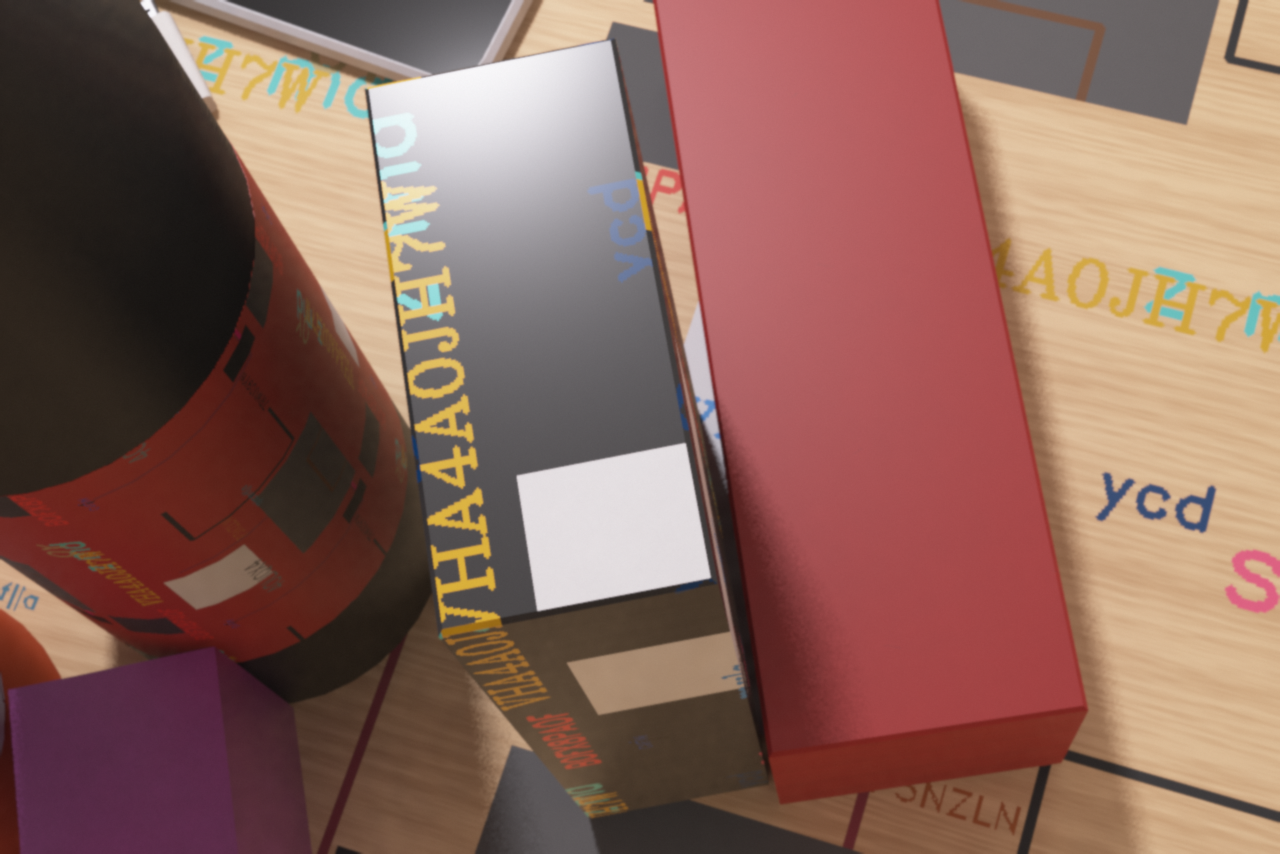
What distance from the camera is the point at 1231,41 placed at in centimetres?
46.9

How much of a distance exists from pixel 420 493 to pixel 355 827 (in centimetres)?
16.9

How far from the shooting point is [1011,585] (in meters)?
0.375

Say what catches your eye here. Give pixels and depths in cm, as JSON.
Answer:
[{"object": "block", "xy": [865, 398], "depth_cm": 39.0}]

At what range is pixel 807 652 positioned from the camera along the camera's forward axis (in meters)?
0.375

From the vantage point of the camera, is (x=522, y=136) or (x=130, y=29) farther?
(x=522, y=136)

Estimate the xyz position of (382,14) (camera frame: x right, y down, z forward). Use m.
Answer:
(-0.062, -0.100, 0.486)

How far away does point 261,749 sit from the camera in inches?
15.89

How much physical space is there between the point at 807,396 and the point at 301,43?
175 mm

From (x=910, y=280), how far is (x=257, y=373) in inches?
5.55

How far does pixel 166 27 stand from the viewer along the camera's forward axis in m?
0.492

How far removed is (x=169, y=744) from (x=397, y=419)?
0.080m

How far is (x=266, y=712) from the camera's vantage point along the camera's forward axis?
41.4 cm

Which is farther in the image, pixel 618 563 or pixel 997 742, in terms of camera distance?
pixel 997 742

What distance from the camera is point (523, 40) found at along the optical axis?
0.489 meters

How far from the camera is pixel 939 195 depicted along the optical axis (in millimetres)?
403

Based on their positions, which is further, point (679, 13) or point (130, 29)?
point (679, 13)

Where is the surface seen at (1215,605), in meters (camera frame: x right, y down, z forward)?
(0.121, 0.038, 0.425)
